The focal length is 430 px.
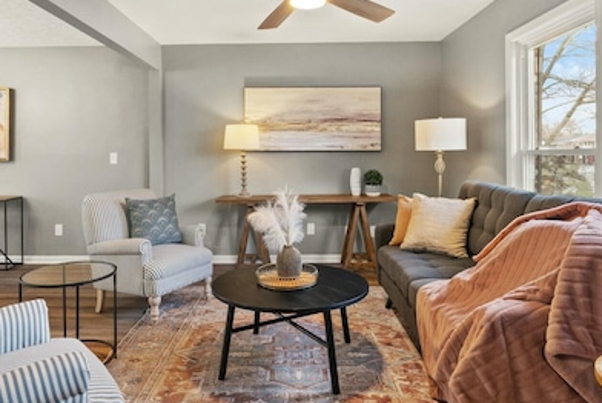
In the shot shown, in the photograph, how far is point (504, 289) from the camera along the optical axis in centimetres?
196

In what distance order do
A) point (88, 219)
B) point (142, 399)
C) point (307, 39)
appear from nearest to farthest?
point (142, 399), point (88, 219), point (307, 39)

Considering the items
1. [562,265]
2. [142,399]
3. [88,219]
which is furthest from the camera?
[88,219]

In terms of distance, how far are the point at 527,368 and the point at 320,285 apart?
106cm

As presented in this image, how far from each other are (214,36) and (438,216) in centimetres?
269

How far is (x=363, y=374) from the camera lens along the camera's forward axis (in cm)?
234

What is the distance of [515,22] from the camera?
118 inches

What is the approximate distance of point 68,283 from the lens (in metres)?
2.19

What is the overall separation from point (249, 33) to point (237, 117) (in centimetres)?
89

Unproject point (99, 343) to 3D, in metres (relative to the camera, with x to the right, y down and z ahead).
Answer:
(-1.22, 0.84, 2.61)

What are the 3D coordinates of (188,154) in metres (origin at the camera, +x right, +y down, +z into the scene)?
(-1.21, -0.51, 4.43)

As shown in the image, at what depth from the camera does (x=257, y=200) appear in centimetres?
413

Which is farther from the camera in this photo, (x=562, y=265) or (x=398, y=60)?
(x=398, y=60)

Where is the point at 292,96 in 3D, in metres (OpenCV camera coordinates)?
(-0.10, -1.11, 4.33)

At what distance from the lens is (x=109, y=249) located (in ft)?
9.76

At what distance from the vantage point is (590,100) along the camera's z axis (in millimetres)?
2557

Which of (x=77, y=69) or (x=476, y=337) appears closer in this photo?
(x=476, y=337)

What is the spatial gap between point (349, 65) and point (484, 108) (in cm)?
144

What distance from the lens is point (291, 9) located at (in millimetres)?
2376

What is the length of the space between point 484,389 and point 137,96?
4.12m

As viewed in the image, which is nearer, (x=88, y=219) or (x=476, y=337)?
(x=476, y=337)

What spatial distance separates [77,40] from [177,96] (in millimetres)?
1141

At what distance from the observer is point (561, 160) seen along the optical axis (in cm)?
286
